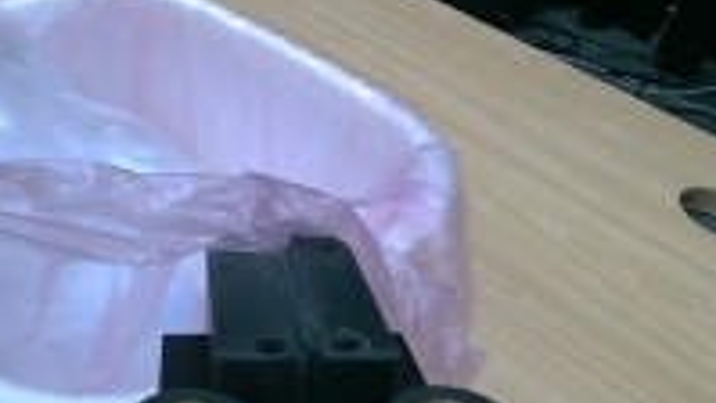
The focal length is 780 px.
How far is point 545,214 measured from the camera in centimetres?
45.2

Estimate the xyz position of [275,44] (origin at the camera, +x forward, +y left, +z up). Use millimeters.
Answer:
(207, 22, 41)

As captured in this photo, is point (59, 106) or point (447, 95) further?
point (447, 95)

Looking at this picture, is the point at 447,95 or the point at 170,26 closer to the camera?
the point at 170,26

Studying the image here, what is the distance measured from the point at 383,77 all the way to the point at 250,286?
17.63 inches

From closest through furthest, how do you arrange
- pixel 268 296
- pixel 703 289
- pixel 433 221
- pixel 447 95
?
1. pixel 268 296
2. pixel 433 221
3. pixel 703 289
4. pixel 447 95

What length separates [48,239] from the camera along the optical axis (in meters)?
0.13

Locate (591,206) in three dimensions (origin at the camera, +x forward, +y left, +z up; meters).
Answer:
(0.469, -0.127, -0.004)

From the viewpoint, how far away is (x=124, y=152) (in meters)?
0.20

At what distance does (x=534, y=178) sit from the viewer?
478mm

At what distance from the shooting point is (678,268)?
1.456 feet

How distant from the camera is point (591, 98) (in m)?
0.57

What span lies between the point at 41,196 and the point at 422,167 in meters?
0.08

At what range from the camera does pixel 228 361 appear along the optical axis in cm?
7.8

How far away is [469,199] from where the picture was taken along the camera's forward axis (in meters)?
0.45

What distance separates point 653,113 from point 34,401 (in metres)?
0.55

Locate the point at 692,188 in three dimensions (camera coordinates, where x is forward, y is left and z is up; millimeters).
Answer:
(510, -194, 6)

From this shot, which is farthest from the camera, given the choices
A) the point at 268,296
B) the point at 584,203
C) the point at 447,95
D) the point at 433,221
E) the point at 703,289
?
the point at 447,95

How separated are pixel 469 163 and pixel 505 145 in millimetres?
35

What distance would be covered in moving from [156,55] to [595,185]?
0.34 meters

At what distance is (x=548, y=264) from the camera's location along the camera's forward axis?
0.42 meters

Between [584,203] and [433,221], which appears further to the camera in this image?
[584,203]
